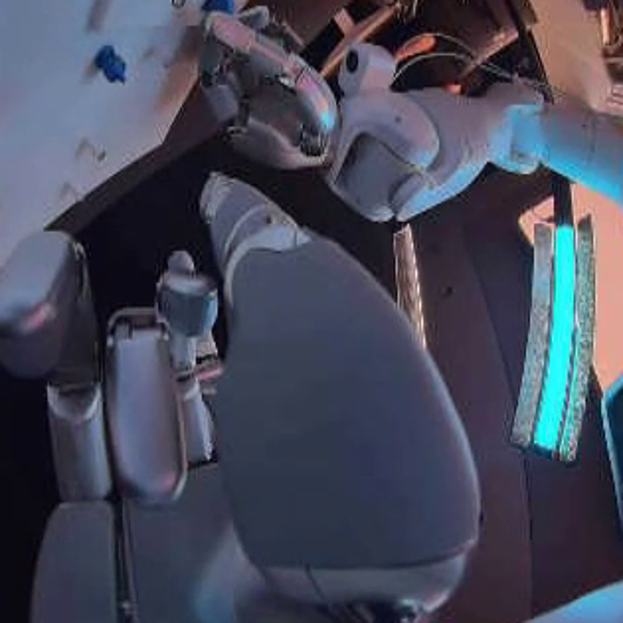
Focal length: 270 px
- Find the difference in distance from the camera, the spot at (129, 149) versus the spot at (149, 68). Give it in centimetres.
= 7.4
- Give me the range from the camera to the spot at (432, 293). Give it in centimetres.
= 221.5
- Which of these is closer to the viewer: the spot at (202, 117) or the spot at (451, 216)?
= spot at (202, 117)
